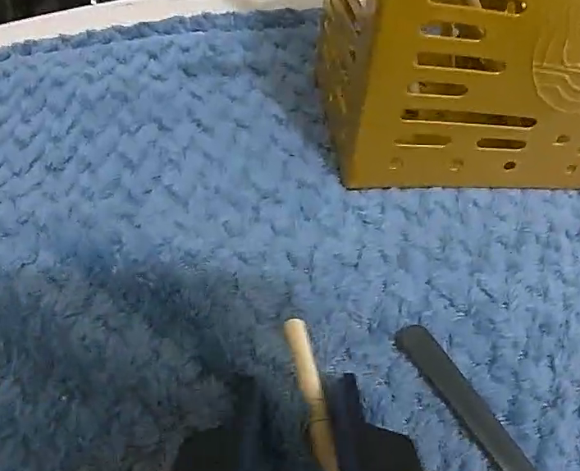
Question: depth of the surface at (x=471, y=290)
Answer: 0.151 metres

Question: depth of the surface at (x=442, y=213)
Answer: 0.170 metres

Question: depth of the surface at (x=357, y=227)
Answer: 0.164 metres

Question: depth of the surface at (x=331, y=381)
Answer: 0.128 metres

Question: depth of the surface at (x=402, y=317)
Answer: 0.144 metres

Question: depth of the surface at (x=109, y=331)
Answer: 0.135 metres

